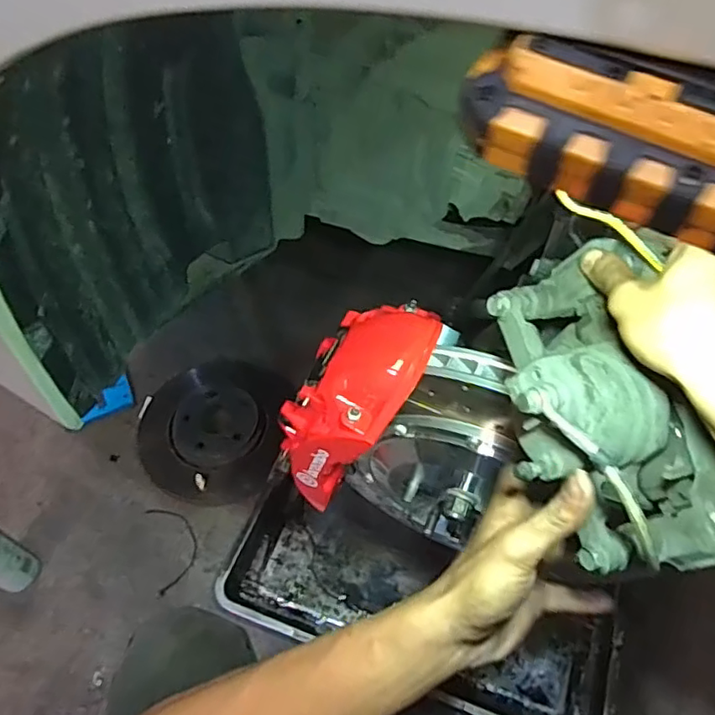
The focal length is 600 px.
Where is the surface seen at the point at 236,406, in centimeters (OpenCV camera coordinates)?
(-25.0, 10.1, 122.6)

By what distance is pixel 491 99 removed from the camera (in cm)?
14.0

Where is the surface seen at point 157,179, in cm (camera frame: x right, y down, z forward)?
(-21.6, -19.3, 63.9)

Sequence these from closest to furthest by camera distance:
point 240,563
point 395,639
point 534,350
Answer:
point 395,639 < point 534,350 < point 240,563

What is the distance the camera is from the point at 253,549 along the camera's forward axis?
3.221 ft

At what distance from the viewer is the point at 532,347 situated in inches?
16.14

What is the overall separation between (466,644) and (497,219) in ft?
1.91

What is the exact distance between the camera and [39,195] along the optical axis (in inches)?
19.21

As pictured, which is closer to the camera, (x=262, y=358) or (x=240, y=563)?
(x=240, y=563)

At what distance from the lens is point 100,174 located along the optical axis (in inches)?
21.89

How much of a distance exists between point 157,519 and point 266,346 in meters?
0.43

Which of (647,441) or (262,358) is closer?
(647,441)

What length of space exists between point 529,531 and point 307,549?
0.73 meters

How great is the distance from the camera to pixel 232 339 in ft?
4.15

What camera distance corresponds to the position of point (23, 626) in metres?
0.94

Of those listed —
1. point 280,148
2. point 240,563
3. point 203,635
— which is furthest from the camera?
point 240,563

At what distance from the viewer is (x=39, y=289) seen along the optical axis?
53.5 cm

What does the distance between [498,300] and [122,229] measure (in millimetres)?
412

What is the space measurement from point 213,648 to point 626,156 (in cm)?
45.3

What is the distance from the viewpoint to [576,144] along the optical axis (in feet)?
0.43

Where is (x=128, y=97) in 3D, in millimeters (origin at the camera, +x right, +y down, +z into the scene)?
(-208, -237, 538)

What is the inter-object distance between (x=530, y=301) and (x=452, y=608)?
8.33 inches

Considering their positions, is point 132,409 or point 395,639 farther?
point 132,409
